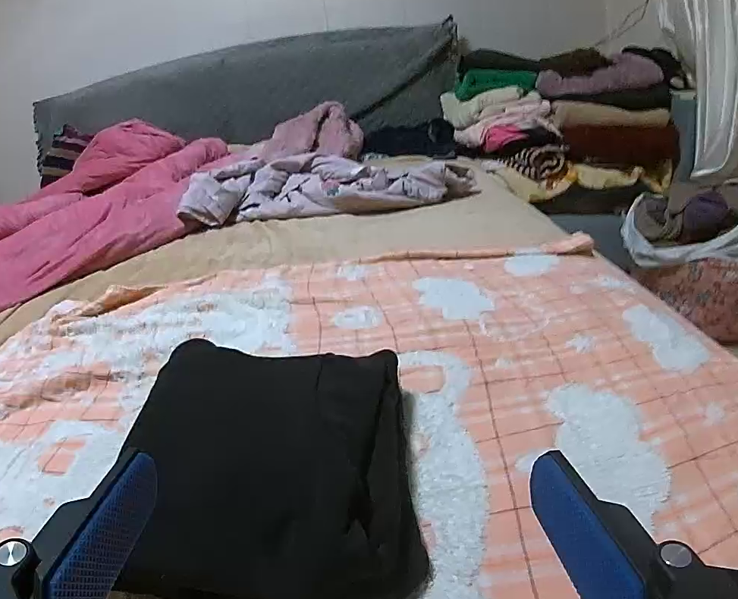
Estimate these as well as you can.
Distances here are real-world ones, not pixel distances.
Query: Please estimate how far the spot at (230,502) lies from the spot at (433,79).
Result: Around 2.075 m.
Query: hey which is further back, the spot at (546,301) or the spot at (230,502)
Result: The spot at (546,301).
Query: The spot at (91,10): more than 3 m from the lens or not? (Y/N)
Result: N.
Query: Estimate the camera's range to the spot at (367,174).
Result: Around 1.138 m.
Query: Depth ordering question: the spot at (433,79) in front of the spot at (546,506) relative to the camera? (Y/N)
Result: N.
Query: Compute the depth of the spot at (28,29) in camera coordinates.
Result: Around 1.795 m.
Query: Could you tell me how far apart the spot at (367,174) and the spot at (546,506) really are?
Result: Around 1.103 m.
